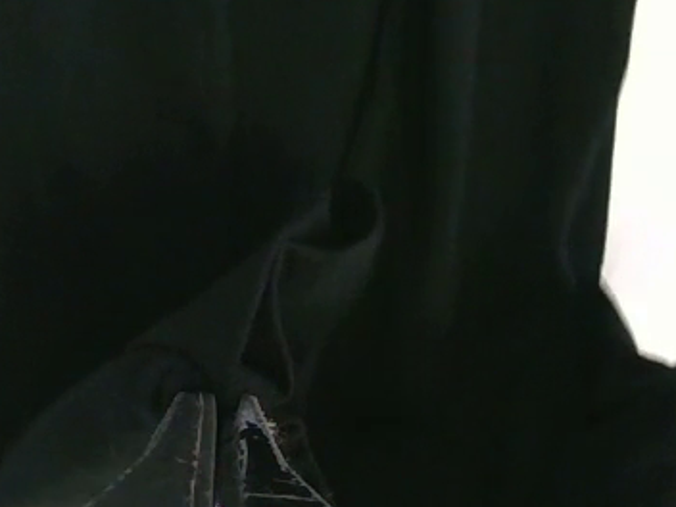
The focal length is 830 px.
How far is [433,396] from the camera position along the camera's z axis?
0.873 feet

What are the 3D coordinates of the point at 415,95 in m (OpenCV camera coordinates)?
(0.022, -0.046, 0.252)

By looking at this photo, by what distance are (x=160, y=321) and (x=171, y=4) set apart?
8.0cm

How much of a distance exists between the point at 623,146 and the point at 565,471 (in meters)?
0.124

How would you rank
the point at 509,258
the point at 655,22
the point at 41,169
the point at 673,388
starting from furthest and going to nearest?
the point at 655,22, the point at 509,258, the point at 673,388, the point at 41,169

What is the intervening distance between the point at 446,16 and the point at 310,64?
46 millimetres

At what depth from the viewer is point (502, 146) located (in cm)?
27.3

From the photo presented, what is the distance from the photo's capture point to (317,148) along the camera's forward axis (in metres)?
0.234

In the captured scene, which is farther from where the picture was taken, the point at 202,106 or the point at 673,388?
the point at 673,388

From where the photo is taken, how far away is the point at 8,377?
0.199 m

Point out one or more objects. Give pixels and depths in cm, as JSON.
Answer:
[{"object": "black t-shirt", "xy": [214, 194], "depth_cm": 22.0}]

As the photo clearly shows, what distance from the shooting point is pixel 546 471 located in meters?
0.255

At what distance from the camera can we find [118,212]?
207 millimetres

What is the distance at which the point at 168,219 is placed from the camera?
0.214 metres

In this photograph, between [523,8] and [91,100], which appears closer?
[91,100]

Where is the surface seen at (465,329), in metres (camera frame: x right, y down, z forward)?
(0.040, 0.025, 0.273)

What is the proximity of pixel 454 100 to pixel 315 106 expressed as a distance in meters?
0.045

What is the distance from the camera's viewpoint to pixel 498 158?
0.893 ft
